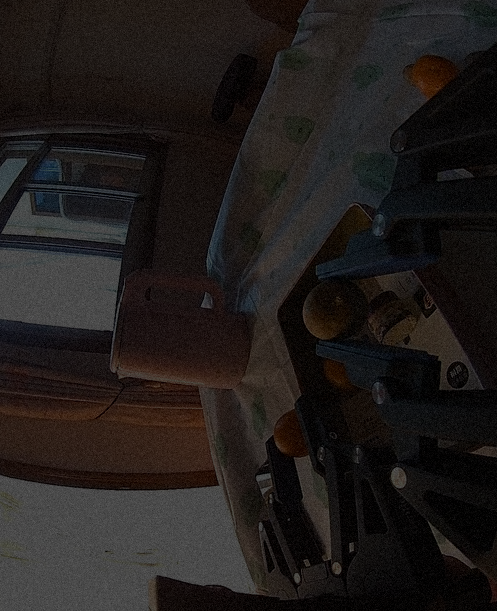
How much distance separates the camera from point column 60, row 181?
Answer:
1.480 m
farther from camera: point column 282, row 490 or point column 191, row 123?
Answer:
Point column 191, row 123
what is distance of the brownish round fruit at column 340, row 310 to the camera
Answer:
0.103 m
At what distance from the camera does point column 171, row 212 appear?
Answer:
1.628 m
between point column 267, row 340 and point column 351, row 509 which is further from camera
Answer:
Point column 267, row 340
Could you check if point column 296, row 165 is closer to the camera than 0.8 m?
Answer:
Yes
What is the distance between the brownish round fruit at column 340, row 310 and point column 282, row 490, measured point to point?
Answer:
0.128 m
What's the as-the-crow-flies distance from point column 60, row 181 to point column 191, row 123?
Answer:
1.276 m
